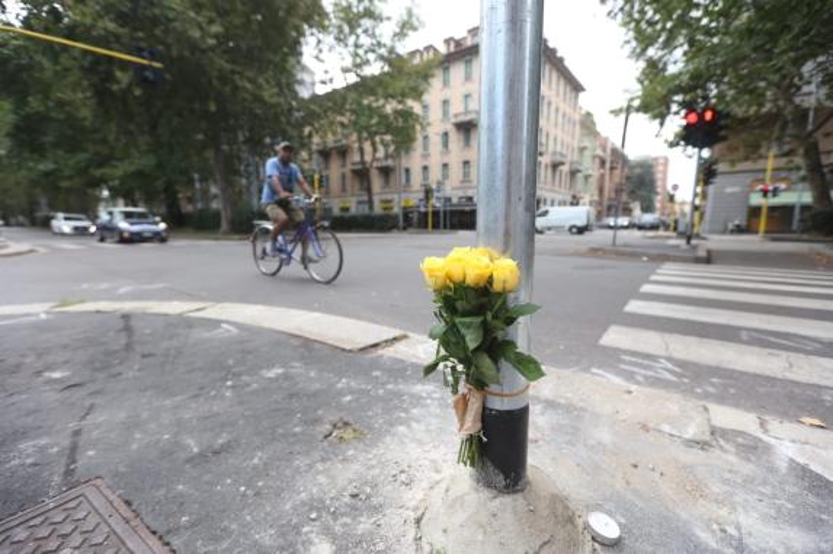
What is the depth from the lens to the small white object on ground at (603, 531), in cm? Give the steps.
Edge pixels: (603, 512), (603, 545)
Actual span across the line of sight ≈ 11.8 cm
Apparent span = 545 - 512 = 33 px
Focal length ≈ 380 px
Distance from the camera = focal length × actual span / apparent span = 380 × 11.8 / 33 = 135.9 cm
